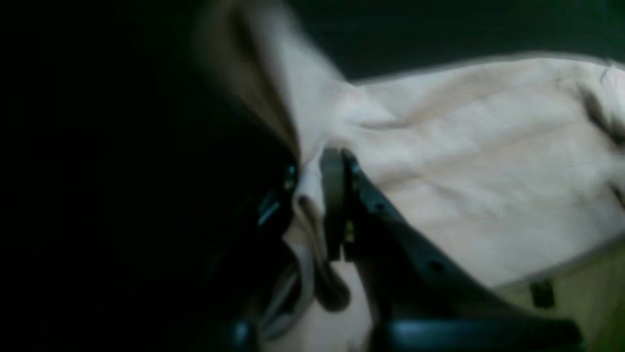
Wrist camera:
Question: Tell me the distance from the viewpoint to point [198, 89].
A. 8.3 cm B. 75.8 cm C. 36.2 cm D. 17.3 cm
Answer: D. 17.3 cm

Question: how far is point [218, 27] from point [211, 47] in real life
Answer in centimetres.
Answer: 1.6 cm

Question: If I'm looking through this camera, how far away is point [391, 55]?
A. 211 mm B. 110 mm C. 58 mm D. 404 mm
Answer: A. 211 mm

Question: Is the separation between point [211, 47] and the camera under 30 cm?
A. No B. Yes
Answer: B. Yes

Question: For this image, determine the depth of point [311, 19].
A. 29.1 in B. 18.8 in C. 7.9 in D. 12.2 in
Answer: C. 7.9 in

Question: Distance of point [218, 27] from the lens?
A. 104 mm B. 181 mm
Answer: B. 181 mm

